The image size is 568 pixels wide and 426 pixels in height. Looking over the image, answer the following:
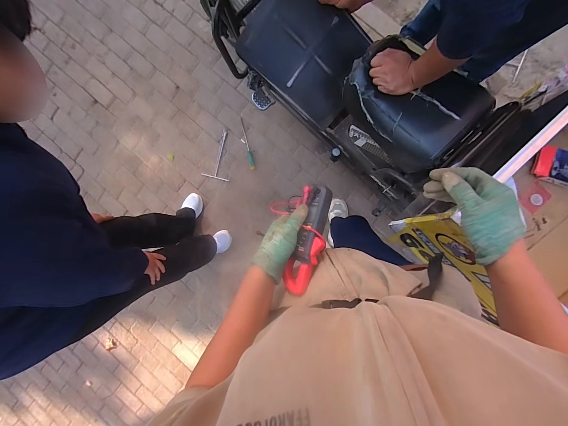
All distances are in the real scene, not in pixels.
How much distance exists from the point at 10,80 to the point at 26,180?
0.167m

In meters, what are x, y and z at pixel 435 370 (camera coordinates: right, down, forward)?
(0.108, 0.113, 0.176)

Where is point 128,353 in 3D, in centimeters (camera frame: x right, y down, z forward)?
(-102.6, 92.6, 161.6)

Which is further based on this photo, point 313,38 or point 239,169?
point 239,169

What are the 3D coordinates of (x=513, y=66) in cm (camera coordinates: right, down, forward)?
(120.7, -77.1, 129.0)

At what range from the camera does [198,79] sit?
4.777 feet

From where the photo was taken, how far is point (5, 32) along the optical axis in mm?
353

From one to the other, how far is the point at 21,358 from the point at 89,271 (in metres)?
0.255

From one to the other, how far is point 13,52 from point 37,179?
0.702 feet

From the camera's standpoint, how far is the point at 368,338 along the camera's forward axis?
0.202 m

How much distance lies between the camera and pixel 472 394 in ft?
0.526

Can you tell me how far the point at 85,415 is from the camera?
1653mm

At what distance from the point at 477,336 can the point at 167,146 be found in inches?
65.87

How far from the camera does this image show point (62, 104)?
150.0 centimetres

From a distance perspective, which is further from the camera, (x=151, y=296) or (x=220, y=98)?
(x=151, y=296)

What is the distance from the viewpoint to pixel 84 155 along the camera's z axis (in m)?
1.554

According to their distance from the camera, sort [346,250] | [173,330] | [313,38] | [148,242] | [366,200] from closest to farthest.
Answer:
[346,250], [313,38], [148,242], [366,200], [173,330]

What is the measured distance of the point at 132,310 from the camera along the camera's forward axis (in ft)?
5.245

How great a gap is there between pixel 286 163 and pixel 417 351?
4.386 feet

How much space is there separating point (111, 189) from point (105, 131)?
1.197 feet

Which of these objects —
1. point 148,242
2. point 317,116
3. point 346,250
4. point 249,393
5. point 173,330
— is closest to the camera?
point 249,393

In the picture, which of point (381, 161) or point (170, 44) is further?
point (170, 44)

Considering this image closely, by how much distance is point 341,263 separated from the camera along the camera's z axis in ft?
1.289
